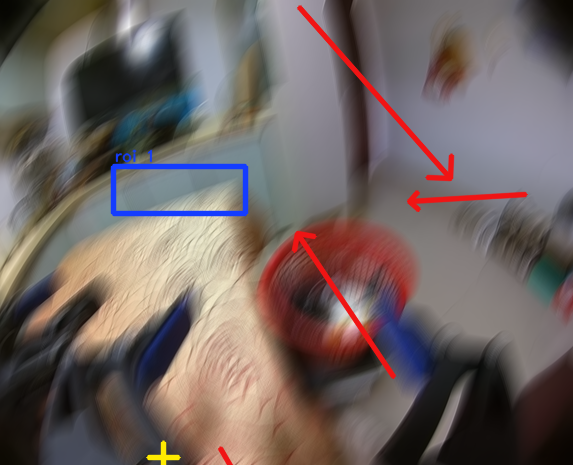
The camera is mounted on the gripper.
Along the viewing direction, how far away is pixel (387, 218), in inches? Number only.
59.2
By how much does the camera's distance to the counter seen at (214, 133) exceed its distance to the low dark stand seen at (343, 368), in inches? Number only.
24.5
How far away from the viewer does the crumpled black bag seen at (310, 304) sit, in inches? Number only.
10.9
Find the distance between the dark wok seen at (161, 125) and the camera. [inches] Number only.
37.3
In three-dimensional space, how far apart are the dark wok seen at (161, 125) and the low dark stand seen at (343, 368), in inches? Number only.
50.7
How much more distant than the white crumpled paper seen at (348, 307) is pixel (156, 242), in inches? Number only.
5.9
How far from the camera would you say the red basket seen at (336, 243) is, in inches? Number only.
14.8
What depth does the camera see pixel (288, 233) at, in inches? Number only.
55.1
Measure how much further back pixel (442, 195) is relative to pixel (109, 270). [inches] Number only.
47.5
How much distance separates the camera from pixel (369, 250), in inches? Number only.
13.8
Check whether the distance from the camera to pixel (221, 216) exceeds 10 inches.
Yes
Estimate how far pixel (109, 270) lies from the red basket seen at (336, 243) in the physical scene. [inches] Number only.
18.9
